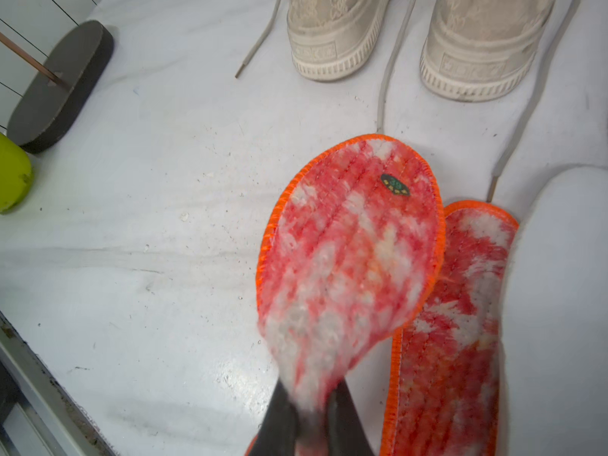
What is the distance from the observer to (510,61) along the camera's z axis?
173mm

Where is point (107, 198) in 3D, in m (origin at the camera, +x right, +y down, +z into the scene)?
(-0.231, -0.032, 0.308)

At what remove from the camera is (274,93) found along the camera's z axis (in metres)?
0.277

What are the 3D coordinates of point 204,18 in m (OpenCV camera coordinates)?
(-0.142, -0.279, 0.369)

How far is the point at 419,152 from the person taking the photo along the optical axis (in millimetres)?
205

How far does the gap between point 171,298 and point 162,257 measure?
42 millimetres

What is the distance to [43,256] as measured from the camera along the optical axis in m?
0.312

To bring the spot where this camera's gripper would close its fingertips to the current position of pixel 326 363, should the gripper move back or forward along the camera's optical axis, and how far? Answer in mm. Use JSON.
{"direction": "back", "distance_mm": 23}

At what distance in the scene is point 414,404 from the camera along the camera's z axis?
145mm

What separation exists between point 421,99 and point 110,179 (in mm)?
355

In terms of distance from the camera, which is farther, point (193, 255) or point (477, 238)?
point (193, 255)

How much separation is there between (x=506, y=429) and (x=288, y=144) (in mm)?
242

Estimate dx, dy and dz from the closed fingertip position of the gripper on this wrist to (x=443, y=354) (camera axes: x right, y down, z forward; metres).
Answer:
(0.080, 0.021, 0.056)

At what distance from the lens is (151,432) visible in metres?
0.204

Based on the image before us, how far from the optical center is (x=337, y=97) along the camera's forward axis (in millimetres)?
249

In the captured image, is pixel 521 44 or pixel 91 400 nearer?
pixel 521 44

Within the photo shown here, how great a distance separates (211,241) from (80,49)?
422 mm

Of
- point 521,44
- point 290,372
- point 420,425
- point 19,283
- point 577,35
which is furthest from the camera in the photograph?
point 19,283

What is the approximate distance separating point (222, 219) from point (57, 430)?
0.733ft

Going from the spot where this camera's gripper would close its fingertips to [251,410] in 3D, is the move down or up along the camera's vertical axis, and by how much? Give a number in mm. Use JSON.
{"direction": "down", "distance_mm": 72}

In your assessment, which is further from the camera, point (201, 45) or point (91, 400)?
point (201, 45)

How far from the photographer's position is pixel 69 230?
312mm

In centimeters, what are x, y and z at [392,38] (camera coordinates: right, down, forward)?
(8.8, -17.5, 25.1)

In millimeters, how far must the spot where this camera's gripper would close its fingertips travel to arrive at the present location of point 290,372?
27

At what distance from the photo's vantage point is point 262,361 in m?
0.194

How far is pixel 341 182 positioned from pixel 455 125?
0.482ft

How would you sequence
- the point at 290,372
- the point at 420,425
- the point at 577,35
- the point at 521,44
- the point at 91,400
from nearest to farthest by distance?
1. the point at 290,372
2. the point at 420,425
3. the point at 521,44
4. the point at 577,35
5. the point at 91,400
